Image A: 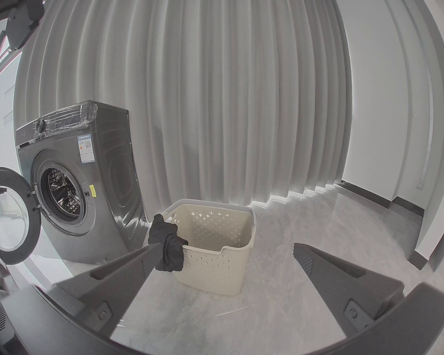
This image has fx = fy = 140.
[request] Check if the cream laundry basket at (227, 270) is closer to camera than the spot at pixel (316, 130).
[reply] yes
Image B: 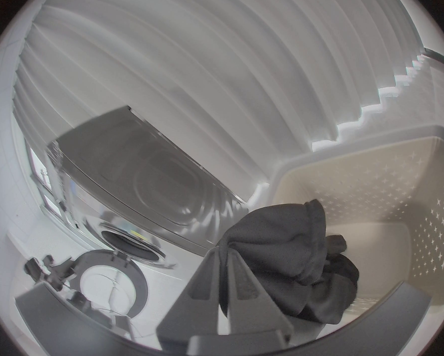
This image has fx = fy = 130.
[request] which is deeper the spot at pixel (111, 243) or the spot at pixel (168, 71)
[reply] It would be the spot at pixel (111, 243).
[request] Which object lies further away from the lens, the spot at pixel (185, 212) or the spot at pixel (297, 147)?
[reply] Farther: the spot at pixel (297, 147)
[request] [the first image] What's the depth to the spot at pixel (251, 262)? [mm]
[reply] Approximately 701 mm.
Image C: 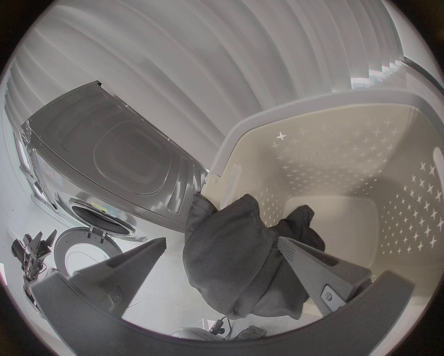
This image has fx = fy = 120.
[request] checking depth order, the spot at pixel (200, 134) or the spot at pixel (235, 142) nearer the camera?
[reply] I'd say the spot at pixel (235, 142).
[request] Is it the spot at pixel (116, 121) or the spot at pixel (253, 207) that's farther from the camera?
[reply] The spot at pixel (116, 121) is the farther one.
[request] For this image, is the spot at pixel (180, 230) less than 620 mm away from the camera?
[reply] yes
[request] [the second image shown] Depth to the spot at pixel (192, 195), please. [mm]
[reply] Roughly 491 mm.
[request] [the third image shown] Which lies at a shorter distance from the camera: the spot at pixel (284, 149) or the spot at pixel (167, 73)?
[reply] The spot at pixel (284, 149) is closest.
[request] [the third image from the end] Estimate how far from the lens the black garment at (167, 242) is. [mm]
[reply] Close to 433 mm.
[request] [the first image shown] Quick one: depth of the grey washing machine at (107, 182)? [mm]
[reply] 518 mm from the camera.
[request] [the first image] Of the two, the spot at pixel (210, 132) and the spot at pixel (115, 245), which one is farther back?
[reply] The spot at pixel (210, 132) is further.
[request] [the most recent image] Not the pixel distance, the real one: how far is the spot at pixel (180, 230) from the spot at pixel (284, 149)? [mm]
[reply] Around 385 mm, point to point.
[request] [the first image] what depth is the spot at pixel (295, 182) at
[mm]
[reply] 1320 mm or so.
